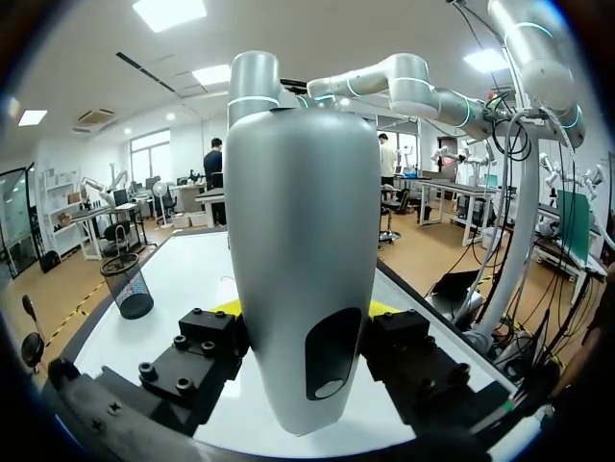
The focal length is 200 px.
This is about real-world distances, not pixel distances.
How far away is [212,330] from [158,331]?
27.6 cm

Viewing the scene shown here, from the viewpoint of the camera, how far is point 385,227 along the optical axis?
2.973 metres

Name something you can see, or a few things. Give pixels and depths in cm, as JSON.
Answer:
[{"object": "probe", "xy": [307, 242], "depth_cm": 6.1}]

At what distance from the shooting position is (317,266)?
63mm

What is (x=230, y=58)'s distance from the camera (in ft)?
6.424

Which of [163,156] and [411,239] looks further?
[163,156]

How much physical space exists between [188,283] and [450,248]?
2.722 meters

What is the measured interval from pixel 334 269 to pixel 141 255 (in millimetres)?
3208

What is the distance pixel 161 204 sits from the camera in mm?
3505

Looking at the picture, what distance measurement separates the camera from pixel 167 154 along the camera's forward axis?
4473 millimetres

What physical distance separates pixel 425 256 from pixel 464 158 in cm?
176.0

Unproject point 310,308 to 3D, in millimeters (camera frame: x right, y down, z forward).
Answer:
(1, 29, 66)

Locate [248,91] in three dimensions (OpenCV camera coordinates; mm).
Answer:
(-104, -237, 296)

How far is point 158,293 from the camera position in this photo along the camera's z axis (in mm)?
318

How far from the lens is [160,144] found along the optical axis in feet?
14.322

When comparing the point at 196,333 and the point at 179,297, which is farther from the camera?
the point at 179,297

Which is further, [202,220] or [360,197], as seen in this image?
[202,220]

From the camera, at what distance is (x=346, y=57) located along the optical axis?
2216 mm
